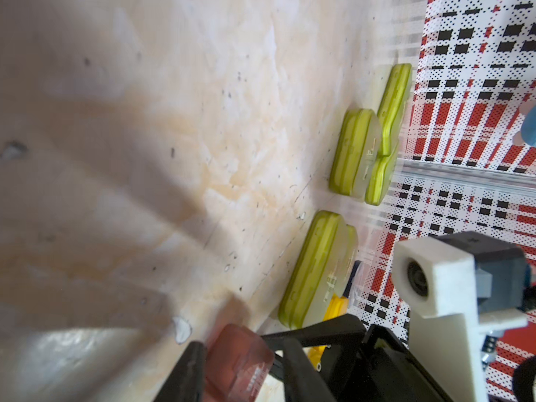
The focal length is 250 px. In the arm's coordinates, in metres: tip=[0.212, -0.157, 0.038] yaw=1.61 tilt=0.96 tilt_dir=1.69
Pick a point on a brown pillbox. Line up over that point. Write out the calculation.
Brown pillbox: at (237, 373)
Going straight down, the gripper lands at: (191, 320)
Error right in the picture ≈ 0.006 m
Error up in the picture ≈ -0.023 m
Picture right, in the arm's axes = (cos(yaw), sin(yaw)) = (cos(1.61), sin(1.61)) = (-0.039, 0.999)
Picture up, in the arm's axes = (-sin(yaw), cos(yaw)) = (-0.999, -0.039)
Move = error right * picture right + error up * picture up = 0.006 * (-0.039, 0.999) + (-0.023) * (-0.999, -0.039) = (0.023, 0.007) m
Target = tip + move = (0.212, -0.157) + (0.023, 0.007) = (0.235, -0.150) m
Distance to move = sqrt(0.023^2 + 0.007^2) = 0.024 m
Already lined up (within 0.02 m)? 0.024 >= 0.02, so no
